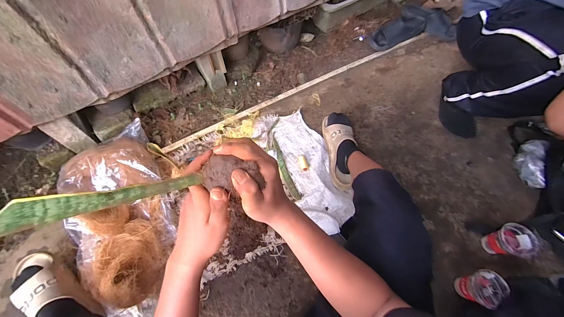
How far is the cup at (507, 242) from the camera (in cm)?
74.2
